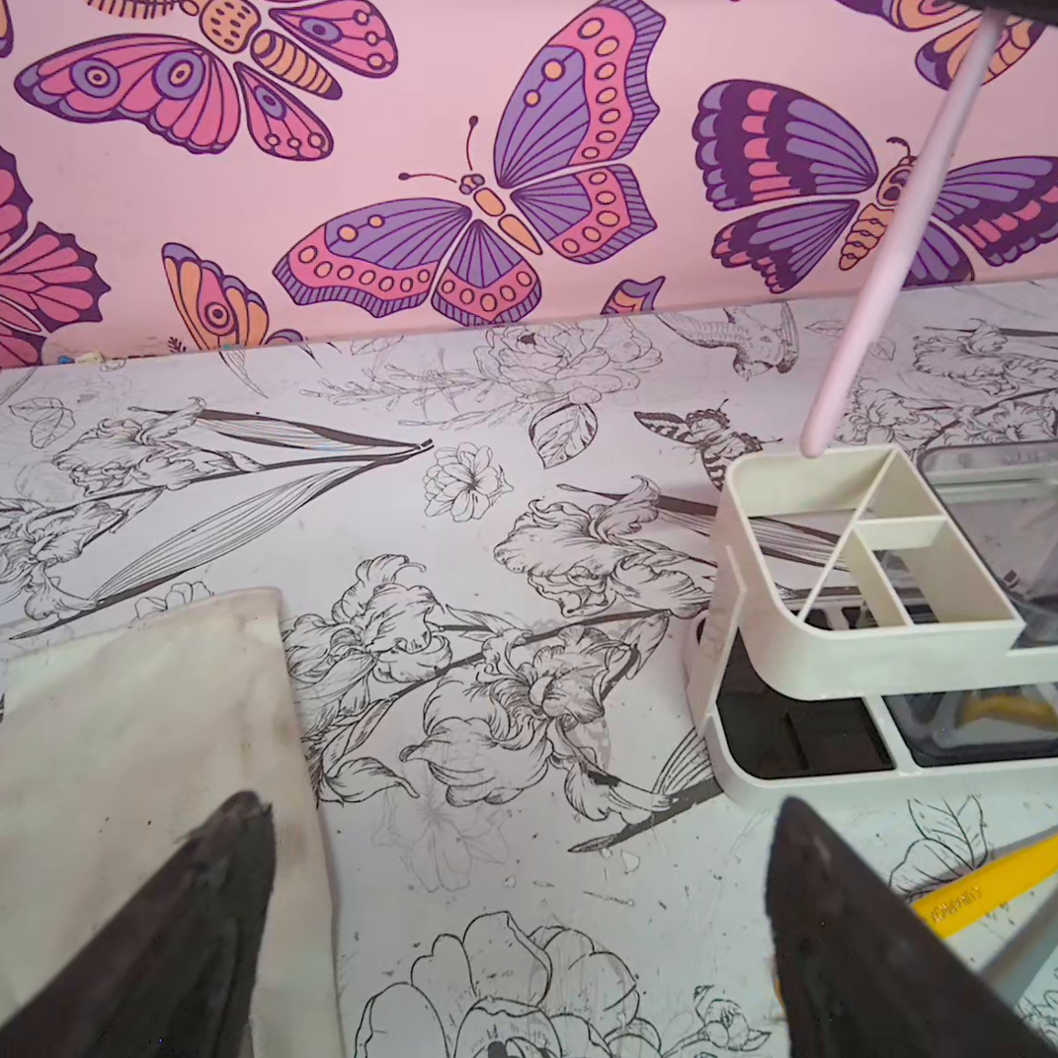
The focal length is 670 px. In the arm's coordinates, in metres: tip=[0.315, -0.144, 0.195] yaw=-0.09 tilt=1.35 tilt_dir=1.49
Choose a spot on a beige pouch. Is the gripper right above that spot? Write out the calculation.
Beige pouch: at (152, 712)
Spot straight below the gripper: below the picture
Error right in the picture ≈ -0.169 m
Error up in the picture ≈ 0.121 m
Picture right, in the arm's axes = (cos(yaw), sin(yaw)) = (cos(-0.09), sin(-0.09)) = (0.996, -0.090)
Picture up, in the arm's axes = (-sin(yaw), cos(yaw)) = (0.090, 0.996)
Move = error right · picture right + error up · picture up = -0.169 · (0.996, -0.090) + 0.121 · (0.090, 0.996) = (-0.157, 0.136) m
Goal = tip + move = (0.315, -0.144) + (-0.157, 0.136) = (0.158, -0.008) m
Length of the move = √((-0.157)² + 0.136²) = 0.208 m
Lined up (within 0.02 m)? 0.208 ≥ 0.02, so no
